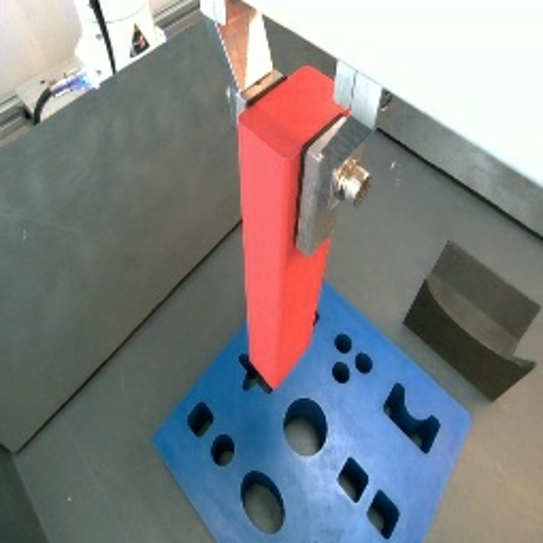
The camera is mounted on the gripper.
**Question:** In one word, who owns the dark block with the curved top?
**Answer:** Unknown

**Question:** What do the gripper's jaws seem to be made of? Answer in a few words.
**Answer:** Shiny metal

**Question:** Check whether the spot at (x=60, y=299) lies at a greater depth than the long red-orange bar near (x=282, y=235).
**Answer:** Yep

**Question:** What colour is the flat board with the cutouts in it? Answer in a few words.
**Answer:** Blue

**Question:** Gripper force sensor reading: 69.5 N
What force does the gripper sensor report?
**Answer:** The gripper force sensor reports 69.5 N.

